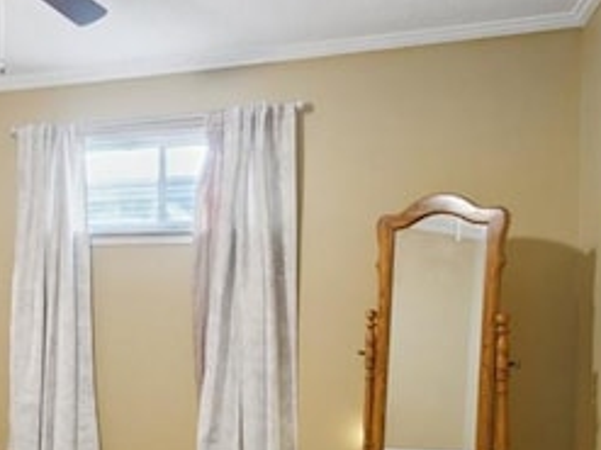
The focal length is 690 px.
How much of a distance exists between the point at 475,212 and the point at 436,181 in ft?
1.96

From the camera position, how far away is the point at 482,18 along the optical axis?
3.67 metres

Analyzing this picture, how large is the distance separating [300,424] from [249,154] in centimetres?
148

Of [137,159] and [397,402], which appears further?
[137,159]

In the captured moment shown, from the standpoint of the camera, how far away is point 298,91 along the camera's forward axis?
3.89 meters

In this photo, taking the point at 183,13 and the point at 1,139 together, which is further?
the point at 1,139

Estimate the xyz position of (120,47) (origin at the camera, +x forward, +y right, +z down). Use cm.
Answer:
(369, -99, -97)

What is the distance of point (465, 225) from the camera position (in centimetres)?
328

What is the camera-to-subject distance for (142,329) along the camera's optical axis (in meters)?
3.90

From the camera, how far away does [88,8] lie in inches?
99.0

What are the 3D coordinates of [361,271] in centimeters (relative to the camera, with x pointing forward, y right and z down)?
(376, 28, 25)

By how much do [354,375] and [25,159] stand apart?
231cm

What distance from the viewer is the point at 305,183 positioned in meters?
3.84

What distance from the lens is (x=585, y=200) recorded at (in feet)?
11.7

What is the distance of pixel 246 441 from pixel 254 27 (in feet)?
7.00

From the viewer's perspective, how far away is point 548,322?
361 cm

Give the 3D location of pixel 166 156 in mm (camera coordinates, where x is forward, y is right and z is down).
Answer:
(4048, -811, -405)

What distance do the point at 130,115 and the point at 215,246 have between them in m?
0.98

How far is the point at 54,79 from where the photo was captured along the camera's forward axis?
13.3 feet

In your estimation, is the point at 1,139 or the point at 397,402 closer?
the point at 397,402

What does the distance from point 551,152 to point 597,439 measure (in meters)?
1.34
